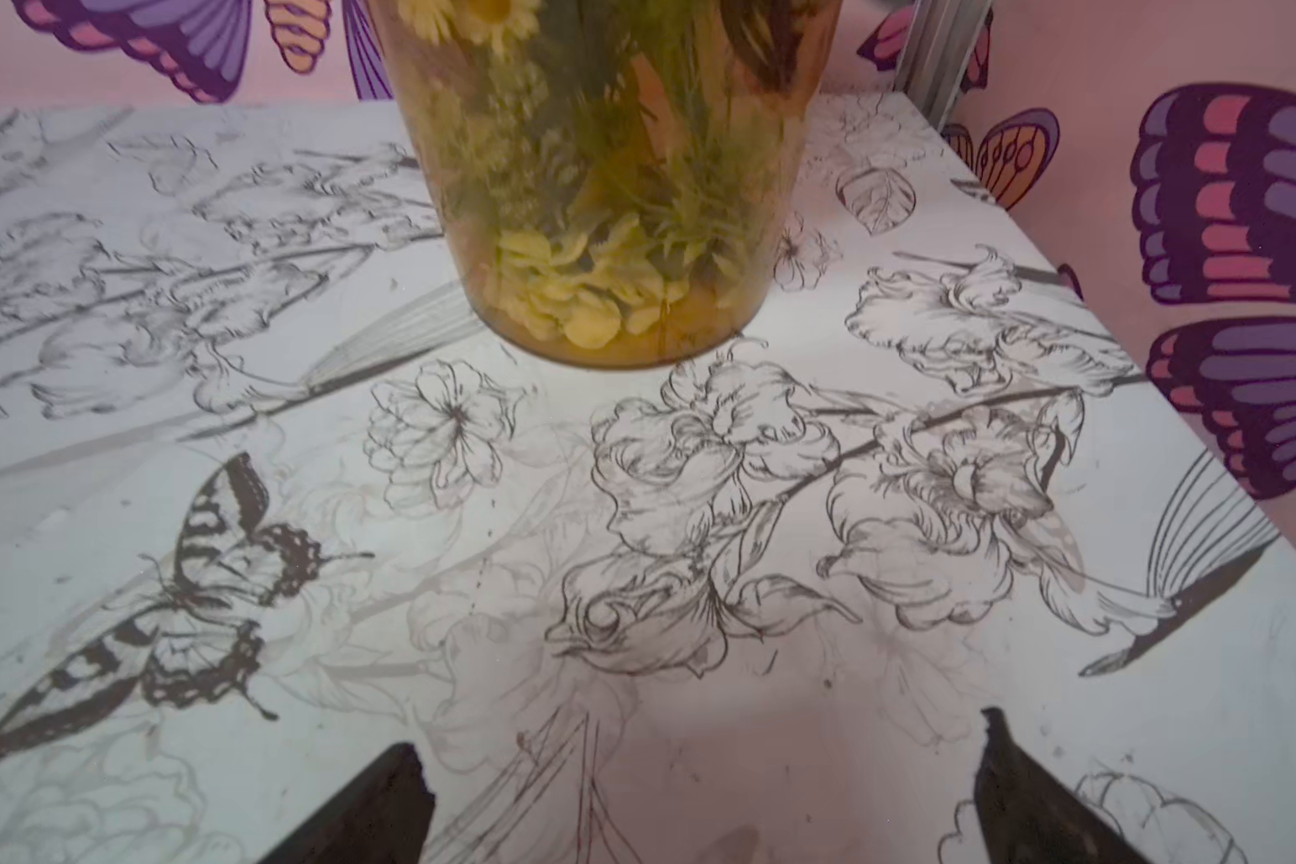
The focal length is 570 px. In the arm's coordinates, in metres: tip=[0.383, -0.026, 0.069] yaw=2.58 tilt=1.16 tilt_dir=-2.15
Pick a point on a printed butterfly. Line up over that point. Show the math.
Printed butterfly: at (182, 649)
Where the gripper would land: (687, 836)
Error right in the picture ≈ -0.142 m
Error up in the picture ≈ 0.037 m
Picture right, in the arm's axes = (cos(yaw), sin(yaw)) = (cos(2.58), sin(2.58)) = (-0.846, 0.533)
Picture up, in the arm's axes = (-sin(yaw), cos(yaw)) = (-0.533, -0.846)
Move = error right × picture right + error up × picture up = -0.142 × (-0.846, 0.533) + 0.037 × (-0.533, -0.846) = (0.100, -0.107) m
New position = tip + move = (0.383, -0.026) + (0.100, -0.107) = (0.483, -0.133) m
Distance to move = √(0.100² + (-0.107)²) = 0.146 m
Lined up before the move (within 0.02 m)? 0.146 ≥ 0.02, so no
